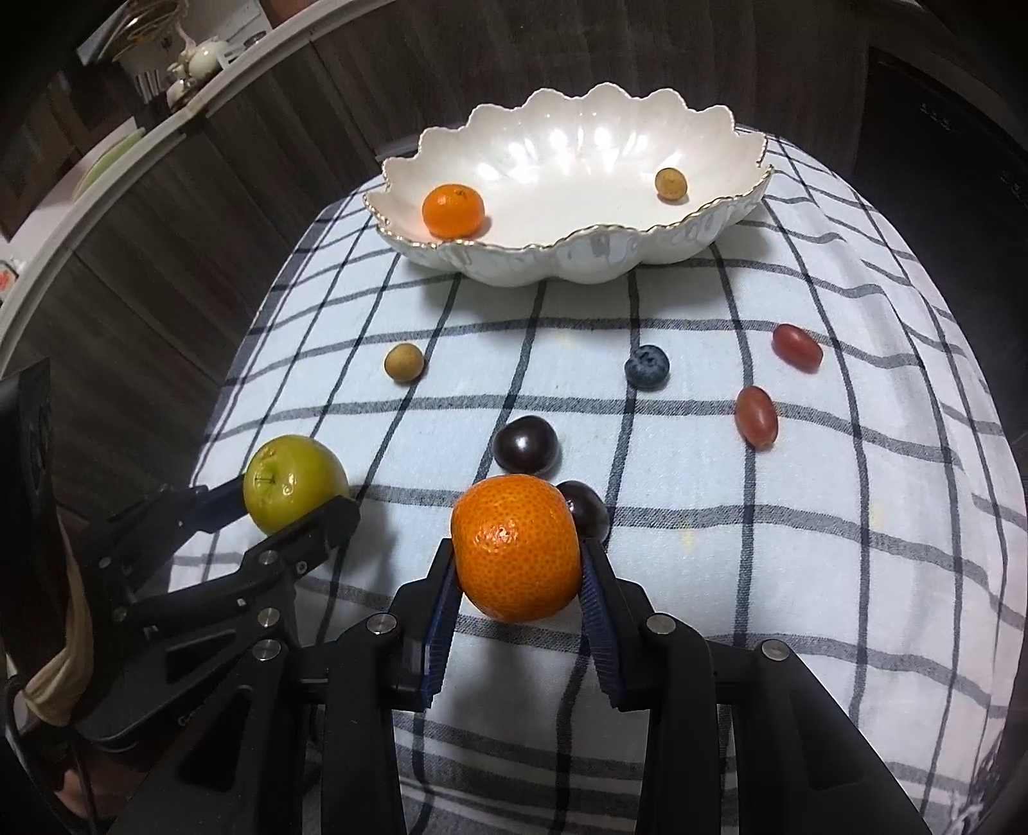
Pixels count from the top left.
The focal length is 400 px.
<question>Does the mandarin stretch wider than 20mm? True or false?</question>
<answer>true</answer>
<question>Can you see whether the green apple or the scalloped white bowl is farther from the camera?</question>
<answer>the scalloped white bowl</answer>
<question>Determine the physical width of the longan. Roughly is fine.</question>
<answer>24mm</answer>
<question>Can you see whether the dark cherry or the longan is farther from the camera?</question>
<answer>the longan</answer>
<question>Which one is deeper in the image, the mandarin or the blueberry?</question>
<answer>the blueberry</answer>
